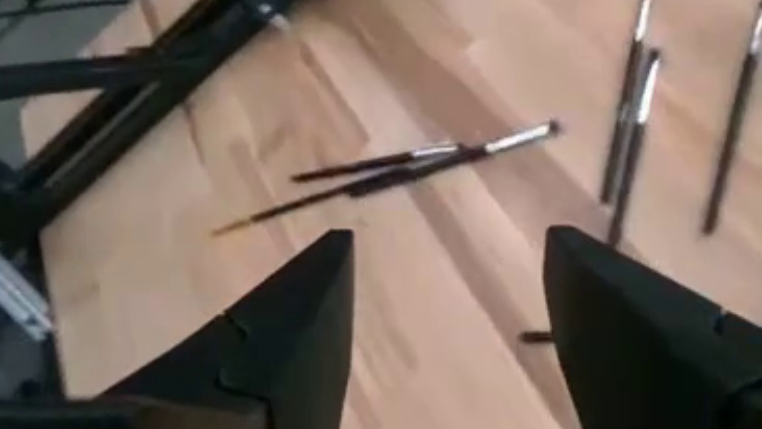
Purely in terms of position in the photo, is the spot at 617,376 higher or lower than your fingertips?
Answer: In the photo, the spot at 617,376 appears lower than the fingertips.
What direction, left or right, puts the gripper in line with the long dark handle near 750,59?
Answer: Easy: right.
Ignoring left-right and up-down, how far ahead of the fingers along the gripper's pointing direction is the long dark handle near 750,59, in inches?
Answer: About 10.4 in.
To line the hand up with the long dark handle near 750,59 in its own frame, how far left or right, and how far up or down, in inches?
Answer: It's 7.1 in right and 1.4 in down in the gripper's frame.
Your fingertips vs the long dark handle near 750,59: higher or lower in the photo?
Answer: The fingertips are lower in the photo.
